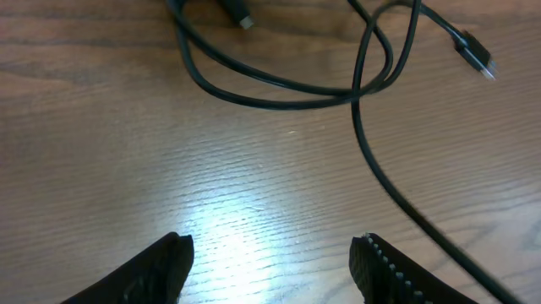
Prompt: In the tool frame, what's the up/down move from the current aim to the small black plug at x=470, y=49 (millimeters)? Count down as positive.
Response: -51

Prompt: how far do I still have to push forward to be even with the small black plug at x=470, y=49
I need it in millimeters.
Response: 153

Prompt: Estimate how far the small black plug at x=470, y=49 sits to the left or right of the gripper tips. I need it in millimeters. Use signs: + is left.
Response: -153

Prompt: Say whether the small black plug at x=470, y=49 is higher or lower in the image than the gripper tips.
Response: higher

